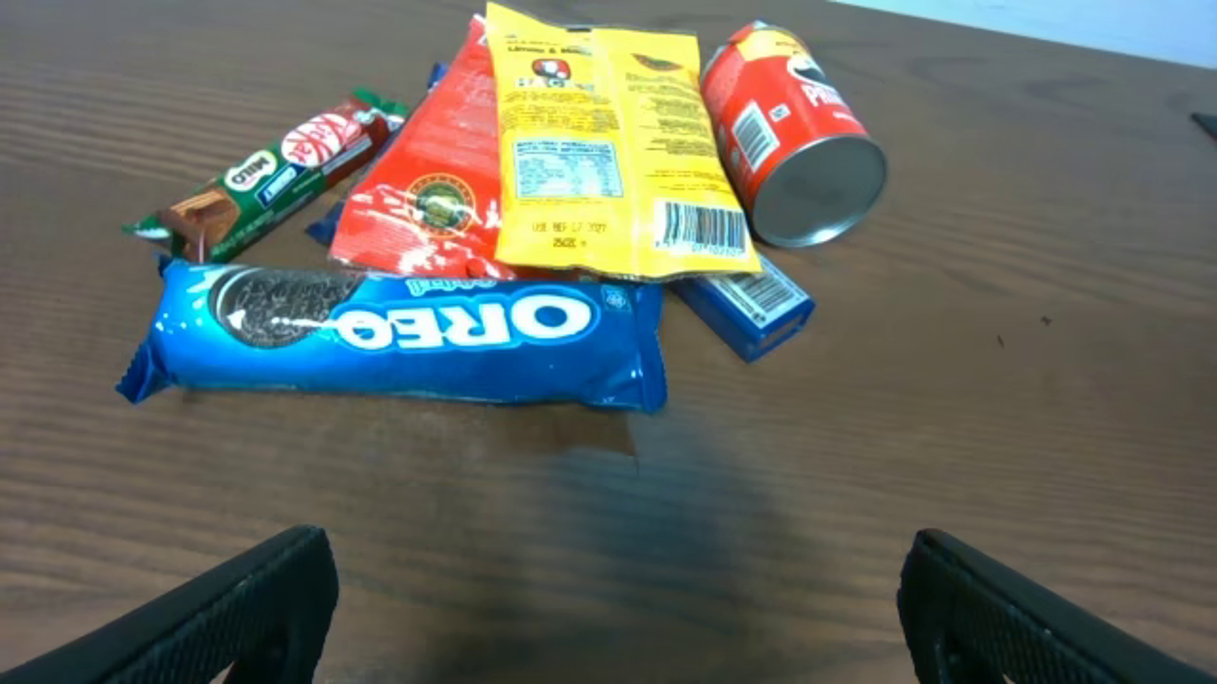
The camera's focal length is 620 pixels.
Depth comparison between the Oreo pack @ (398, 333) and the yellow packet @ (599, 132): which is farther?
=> The yellow packet
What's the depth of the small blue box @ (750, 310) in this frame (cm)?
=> Approximately 26.3 cm
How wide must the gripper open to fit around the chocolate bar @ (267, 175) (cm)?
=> Approximately 3.0 cm
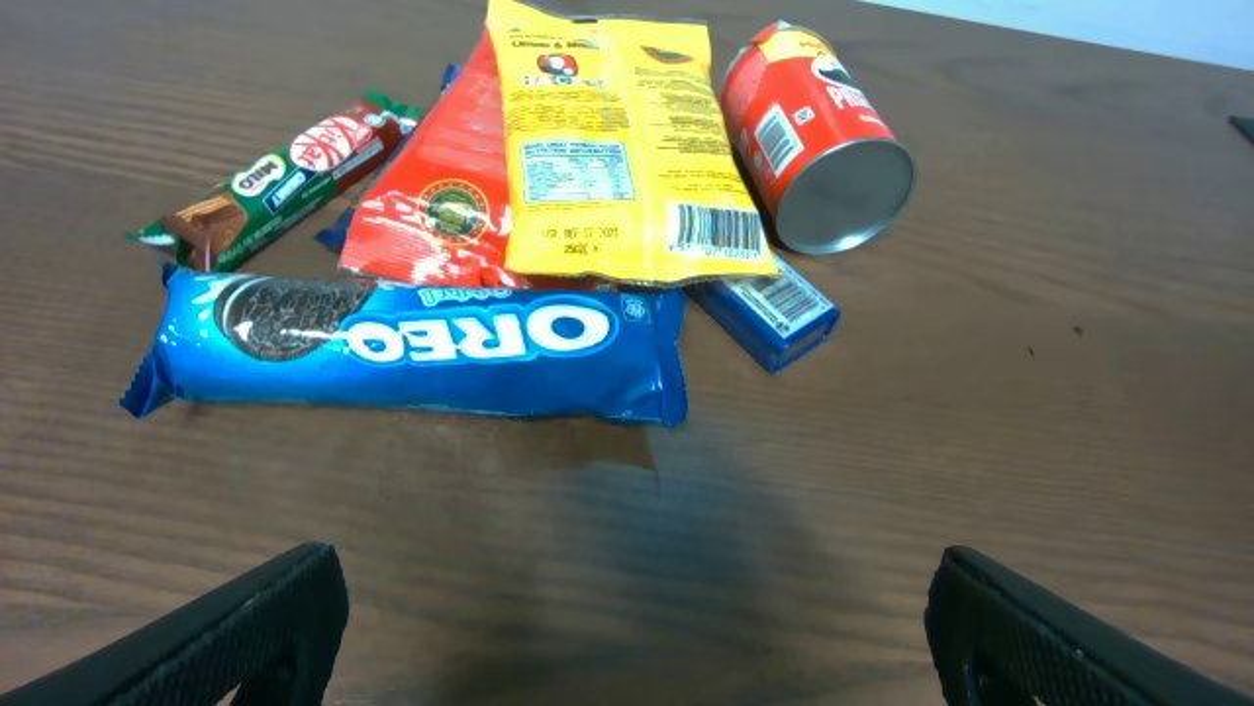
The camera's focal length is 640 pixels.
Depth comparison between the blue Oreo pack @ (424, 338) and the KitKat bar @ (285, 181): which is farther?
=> The KitKat bar
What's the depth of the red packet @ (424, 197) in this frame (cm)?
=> Approximately 26.0 cm
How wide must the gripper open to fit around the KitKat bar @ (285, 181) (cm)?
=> Approximately 3.1 cm
